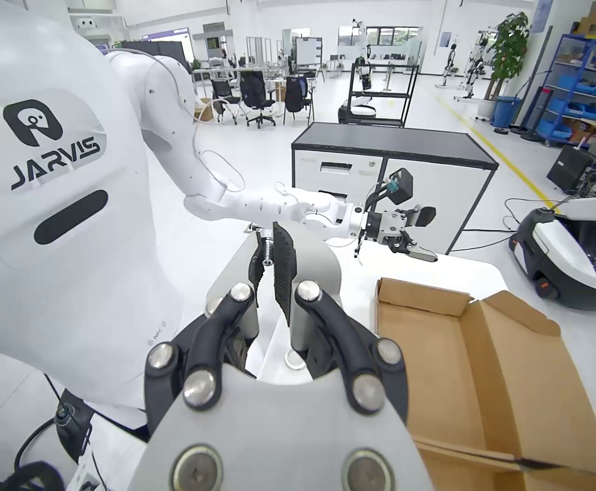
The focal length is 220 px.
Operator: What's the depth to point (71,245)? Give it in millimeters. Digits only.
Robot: 207
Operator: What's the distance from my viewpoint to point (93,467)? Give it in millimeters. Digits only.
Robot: 571
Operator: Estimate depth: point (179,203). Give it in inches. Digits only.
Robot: 86.5
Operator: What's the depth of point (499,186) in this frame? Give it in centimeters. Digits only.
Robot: 221.0
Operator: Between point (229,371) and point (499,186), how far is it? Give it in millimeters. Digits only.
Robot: 3201
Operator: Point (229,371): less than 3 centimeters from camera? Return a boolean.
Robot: false
